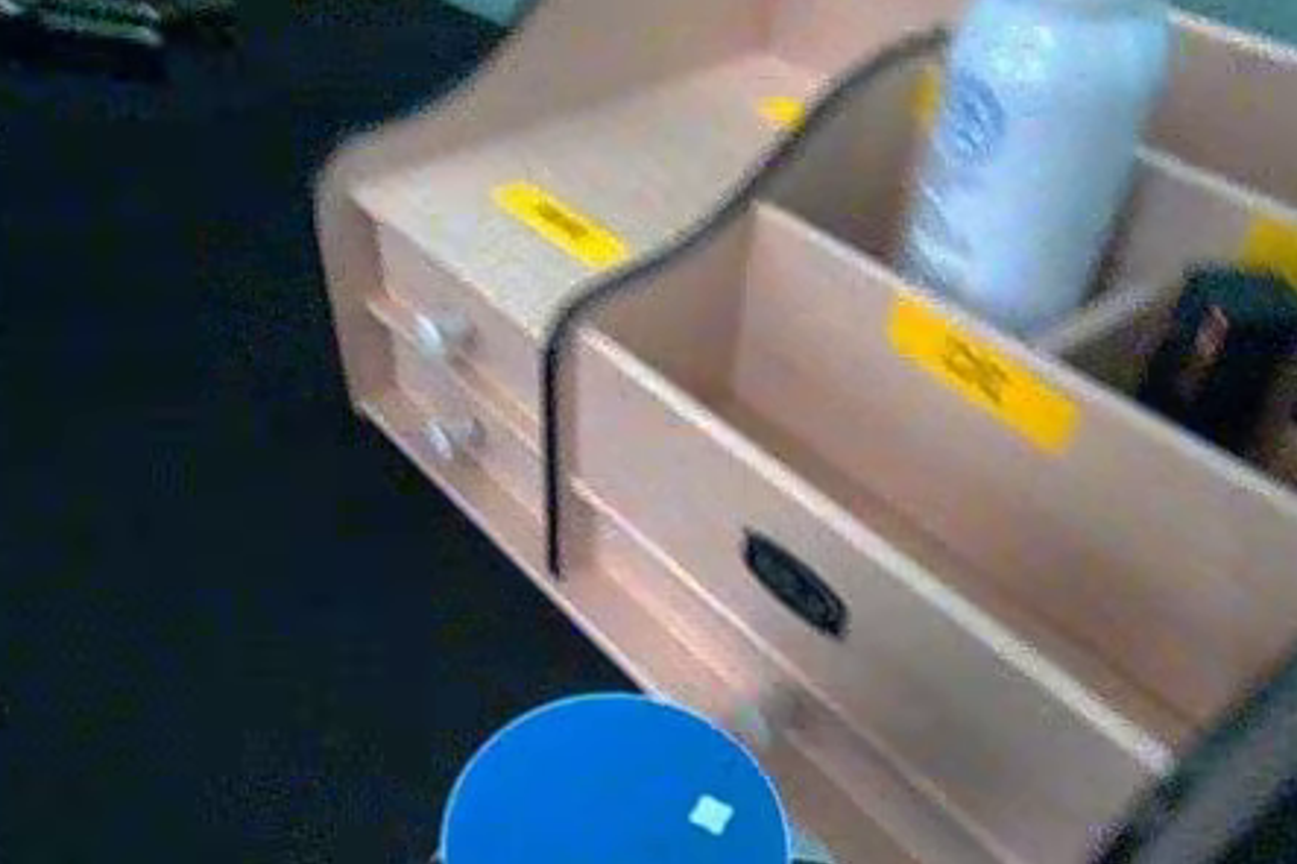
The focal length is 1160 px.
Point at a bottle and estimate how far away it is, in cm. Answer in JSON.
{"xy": [1061, 42], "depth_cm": 22.5}
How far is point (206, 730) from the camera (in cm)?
30.4
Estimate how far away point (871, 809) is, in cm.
27.3
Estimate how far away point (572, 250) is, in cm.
31.7
